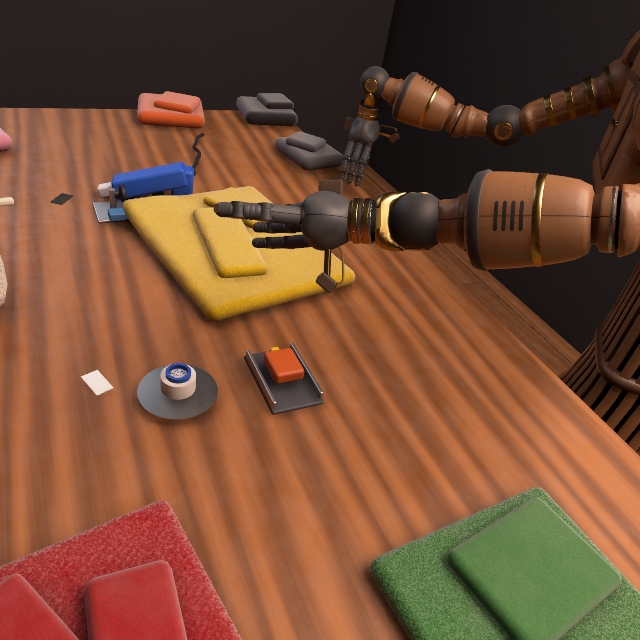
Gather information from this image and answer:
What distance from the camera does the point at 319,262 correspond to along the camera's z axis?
3.988 feet

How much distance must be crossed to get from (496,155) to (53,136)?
1.943 m

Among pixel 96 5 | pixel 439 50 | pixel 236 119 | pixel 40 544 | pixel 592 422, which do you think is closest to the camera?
pixel 40 544

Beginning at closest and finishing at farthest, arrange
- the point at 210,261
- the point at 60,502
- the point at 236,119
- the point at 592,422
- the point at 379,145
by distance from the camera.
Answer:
the point at 60,502 < the point at 592,422 < the point at 210,261 < the point at 236,119 < the point at 379,145

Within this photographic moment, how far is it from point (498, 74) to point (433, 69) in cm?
49.9

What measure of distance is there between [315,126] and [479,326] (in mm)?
2626

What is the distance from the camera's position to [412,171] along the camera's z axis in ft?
10.992

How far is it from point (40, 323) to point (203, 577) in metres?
0.555

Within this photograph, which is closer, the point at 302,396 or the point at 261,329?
the point at 302,396

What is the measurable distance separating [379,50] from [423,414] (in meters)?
2.975

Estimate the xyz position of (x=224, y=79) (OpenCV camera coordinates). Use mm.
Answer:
(-508, -1280, 3117)

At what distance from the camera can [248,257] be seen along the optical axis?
115.1 centimetres

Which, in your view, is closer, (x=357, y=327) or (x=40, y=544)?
(x=40, y=544)

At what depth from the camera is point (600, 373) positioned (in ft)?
4.365

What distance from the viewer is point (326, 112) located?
3481 millimetres

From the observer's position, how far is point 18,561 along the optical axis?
0.636 m

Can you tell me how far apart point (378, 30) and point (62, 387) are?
3.068 meters

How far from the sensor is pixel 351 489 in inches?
32.06

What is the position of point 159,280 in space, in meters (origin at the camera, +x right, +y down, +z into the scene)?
(-0.312, -0.077, 1.140)

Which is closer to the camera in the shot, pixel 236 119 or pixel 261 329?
pixel 261 329

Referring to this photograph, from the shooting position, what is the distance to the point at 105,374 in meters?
0.917

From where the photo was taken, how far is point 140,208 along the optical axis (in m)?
1.268

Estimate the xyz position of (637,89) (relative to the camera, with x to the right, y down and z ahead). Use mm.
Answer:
(564, -410, 1041)
